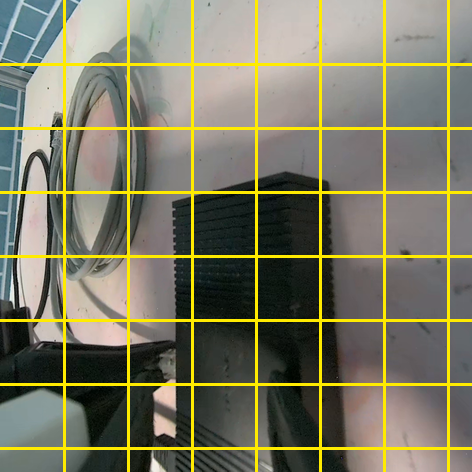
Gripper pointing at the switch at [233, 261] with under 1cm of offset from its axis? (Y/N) N
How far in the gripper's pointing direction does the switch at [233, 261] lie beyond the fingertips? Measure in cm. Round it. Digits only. 3
